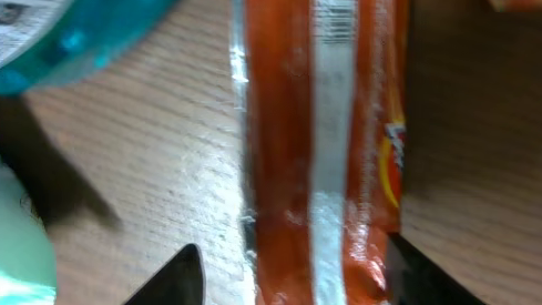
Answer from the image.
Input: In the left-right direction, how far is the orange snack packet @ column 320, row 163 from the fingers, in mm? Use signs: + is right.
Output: +10
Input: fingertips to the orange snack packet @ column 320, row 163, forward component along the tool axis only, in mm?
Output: 9
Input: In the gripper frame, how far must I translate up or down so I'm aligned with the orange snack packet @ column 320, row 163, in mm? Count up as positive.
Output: +27
